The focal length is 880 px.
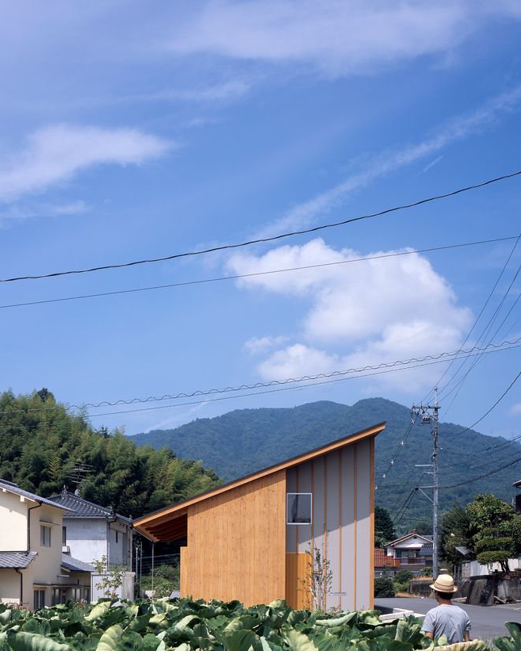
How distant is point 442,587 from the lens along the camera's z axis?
7.41 meters

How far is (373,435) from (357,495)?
3.95 feet

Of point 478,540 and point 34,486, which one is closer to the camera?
point 478,540

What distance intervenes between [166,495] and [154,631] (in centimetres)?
7155

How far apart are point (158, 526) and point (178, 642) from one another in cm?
1485

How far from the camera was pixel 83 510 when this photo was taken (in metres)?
54.1

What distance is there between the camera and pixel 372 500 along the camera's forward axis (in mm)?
16260

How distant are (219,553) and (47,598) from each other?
31.4m

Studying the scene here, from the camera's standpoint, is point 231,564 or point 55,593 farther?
point 55,593

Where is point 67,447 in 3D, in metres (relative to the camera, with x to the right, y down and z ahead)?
(-15.86, 10.09, 72.79)

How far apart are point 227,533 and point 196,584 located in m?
1.12

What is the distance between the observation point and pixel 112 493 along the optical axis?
72155 mm

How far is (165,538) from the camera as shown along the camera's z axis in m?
21.4

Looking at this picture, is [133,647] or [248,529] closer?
[133,647]

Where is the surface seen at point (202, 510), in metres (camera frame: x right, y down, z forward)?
(-1.09, 3.51, 16.65)

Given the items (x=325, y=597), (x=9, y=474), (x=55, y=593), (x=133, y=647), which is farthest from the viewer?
(x=9, y=474)

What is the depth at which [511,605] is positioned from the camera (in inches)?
1569

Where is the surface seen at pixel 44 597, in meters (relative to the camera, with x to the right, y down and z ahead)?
(-10.83, 13.63, 44.25)

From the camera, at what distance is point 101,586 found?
4243 centimetres

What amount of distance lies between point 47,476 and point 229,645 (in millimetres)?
71100

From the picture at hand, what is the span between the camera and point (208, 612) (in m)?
4.49

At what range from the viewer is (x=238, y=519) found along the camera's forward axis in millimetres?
16466

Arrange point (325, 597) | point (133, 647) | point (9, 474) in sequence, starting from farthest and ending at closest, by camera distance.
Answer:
1. point (9, 474)
2. point (325, 597)
3. point (133, 647)
